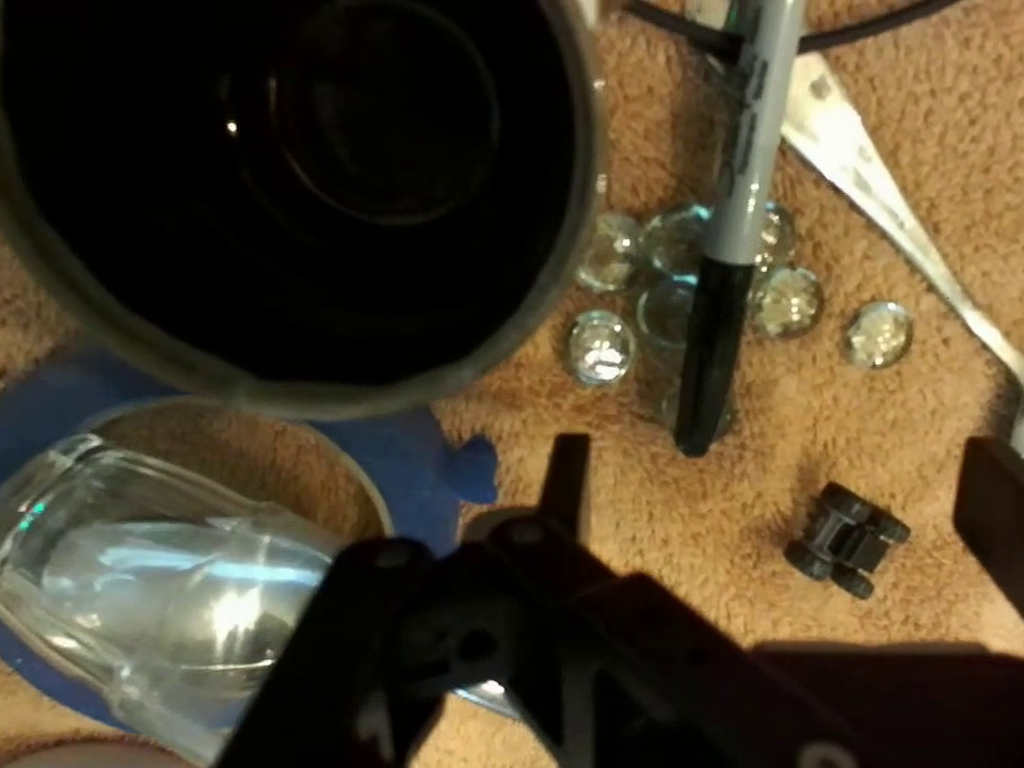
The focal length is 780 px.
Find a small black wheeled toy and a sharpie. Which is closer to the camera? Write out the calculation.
Small black wheeled toy: pixel (845, 539), depth ≈ 21.5 cm
Sharpie: pixel (750, 160), depth ≈ 16.8 cm
Depths: 16.8 < 21.5
Closer: sharpie
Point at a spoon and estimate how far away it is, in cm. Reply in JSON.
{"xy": [910, 228], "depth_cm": 19.2}
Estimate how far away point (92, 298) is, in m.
0.098
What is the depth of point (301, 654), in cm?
9.1
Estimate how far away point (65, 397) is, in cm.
16.4
